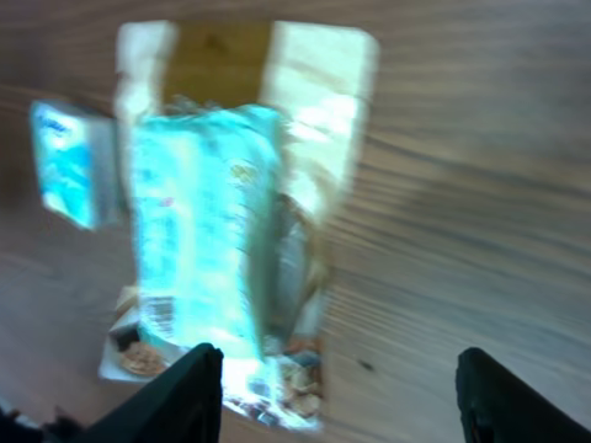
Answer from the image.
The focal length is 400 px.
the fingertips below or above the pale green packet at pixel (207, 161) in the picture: below
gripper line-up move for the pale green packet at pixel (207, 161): left: 6.4 cm and up: 2.1 cm
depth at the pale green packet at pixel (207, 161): 17.9 cm
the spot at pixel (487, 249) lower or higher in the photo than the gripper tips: higher
